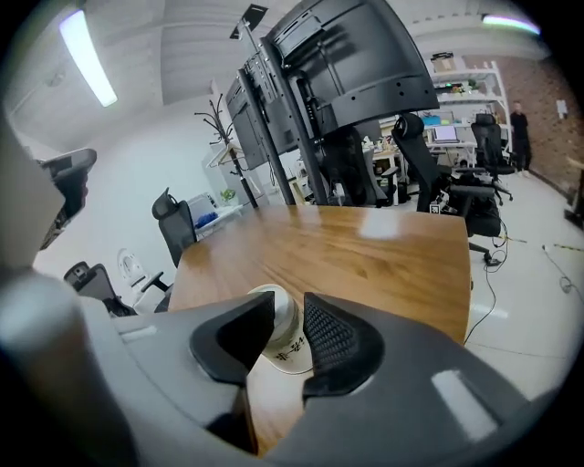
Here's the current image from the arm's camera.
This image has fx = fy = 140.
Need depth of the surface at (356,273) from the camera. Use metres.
0.187 m
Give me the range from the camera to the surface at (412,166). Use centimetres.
58.5 cm
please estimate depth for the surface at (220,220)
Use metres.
1.030 m
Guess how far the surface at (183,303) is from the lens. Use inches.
9.8 in
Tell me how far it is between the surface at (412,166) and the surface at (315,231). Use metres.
0.764 m
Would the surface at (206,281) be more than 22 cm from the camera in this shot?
yep
